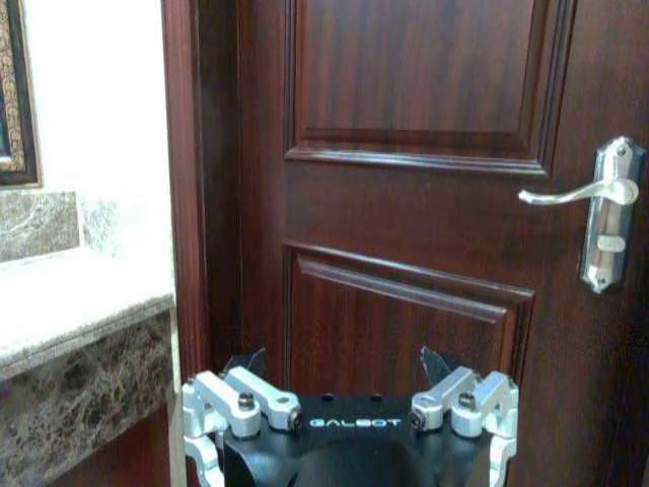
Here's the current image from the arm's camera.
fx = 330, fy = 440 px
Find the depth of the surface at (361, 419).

Approximately 13.3 centimetres.

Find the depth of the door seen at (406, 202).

Approximately 54.7 centimetres.

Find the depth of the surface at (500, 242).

Approximately 48.5 centimetres.

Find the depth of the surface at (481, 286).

Approximately 50.6 centimetres.

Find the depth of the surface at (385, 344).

Approximately 59.6 centimetres.

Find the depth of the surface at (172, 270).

Approximately 68.3 centimetres.

